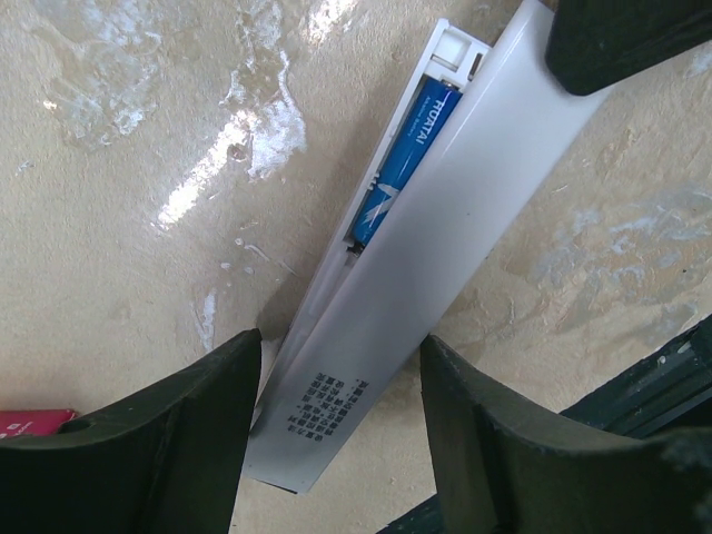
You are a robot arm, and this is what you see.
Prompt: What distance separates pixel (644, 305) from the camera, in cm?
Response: Around 14.2 centimetres

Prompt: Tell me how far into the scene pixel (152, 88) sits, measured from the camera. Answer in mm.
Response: Around 121 millimetres

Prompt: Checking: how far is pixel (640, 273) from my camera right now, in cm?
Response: Around 13.8 centimetres

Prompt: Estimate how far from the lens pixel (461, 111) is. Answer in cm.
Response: Around 9.6 centimetres

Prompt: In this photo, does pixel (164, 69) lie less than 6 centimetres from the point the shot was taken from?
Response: No

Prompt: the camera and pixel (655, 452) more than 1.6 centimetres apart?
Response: Yes

